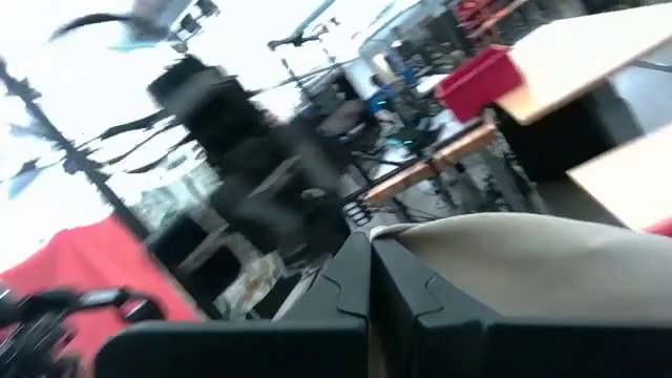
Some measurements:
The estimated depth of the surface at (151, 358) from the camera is 0.03 m.
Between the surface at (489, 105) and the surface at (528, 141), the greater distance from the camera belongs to the surface at (528, 141).
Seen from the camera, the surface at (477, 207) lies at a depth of 2.35 m.
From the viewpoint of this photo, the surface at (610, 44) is 1.37 m away.
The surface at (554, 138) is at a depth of 2.01 m.
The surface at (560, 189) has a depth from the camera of 2.09 m.
